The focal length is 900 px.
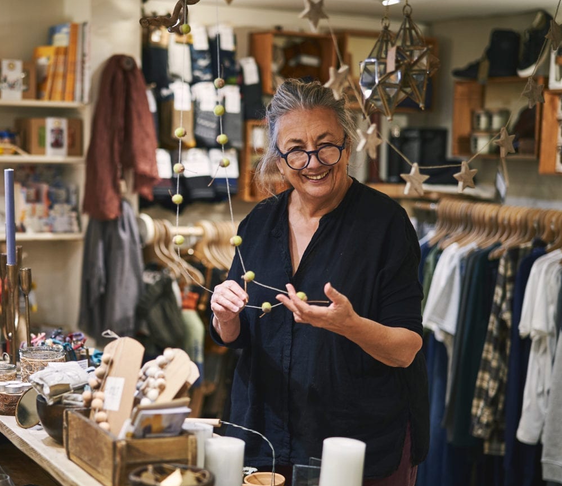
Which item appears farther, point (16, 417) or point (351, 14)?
point (351, 14)

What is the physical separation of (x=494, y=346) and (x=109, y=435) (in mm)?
2825

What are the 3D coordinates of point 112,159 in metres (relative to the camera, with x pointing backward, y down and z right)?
(-4.69, -0.44, -0.88)

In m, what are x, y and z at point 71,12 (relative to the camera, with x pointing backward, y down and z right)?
(-4.91, -1.27, -1.15)

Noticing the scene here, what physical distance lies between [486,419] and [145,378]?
264 cm

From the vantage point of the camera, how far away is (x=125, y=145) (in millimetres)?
4749

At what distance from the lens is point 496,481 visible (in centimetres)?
413

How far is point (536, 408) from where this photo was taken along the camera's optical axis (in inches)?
152

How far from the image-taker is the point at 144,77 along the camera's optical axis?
500 centimetres

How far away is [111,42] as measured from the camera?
477 centimetres

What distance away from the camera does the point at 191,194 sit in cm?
519

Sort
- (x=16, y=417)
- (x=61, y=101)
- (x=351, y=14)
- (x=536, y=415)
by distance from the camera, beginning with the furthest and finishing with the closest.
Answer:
(x=351, y=14) → (x=61, y=101) → (x=536, y=415) → (x=16, y=417)

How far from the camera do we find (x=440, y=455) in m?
4.37

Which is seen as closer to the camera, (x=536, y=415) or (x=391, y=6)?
(x=536, y=415)

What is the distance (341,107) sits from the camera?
213cm

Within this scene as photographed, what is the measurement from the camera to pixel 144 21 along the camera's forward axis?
2.10 meters

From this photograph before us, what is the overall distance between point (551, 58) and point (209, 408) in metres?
2.72

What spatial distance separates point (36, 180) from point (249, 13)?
1670 mm

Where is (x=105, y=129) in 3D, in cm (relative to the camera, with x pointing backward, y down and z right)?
(-466, -59, -91)

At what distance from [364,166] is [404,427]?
4.10m

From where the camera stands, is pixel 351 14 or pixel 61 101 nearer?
pixel 61 101

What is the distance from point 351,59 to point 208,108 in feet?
3.53

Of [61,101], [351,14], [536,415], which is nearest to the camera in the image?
[536,415]
